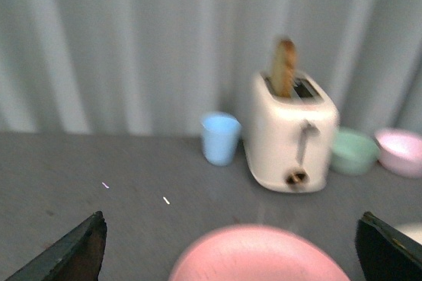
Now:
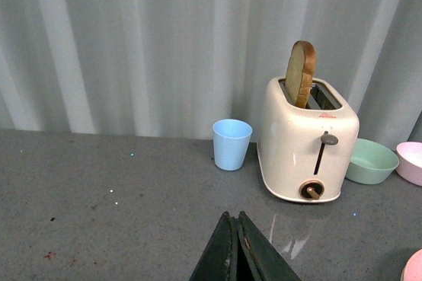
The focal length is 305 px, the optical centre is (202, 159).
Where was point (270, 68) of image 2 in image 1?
[255, 65]
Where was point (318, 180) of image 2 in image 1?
[303, 170]
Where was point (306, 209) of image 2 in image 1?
[293, 198]
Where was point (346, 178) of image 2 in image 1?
[332, 170]
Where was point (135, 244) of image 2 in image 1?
[130, 235]
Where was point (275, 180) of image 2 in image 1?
[262, 171]
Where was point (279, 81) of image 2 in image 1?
[264, 76]
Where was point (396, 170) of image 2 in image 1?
[379, 161]
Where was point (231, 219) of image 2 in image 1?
on the gripper
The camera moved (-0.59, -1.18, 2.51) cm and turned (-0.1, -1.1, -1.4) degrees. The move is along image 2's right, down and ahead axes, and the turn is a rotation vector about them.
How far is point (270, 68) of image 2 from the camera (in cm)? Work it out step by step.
In image 1: (255, 65)
Lens distortion: small
With the camera's turn undone = (255, 65) rotated by (0.1, 1.1, 1.4) degrees = (263, 65)
Parallax in x = 263 - 270 = -7 px, too small to triangulate
Depth by eye ≈ 63.0 cm
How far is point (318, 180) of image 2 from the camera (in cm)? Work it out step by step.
In image 1: (303, 170)
Lens distortion: small
With the camera's turn undone = (303, 170) rotated by (0.1, 1.1, 1.4) degrees = (309, 172)
Parallax in x = 309 - 318 = -9 px, too small to triangulate
Depth by eye ≈ 49.3 cm
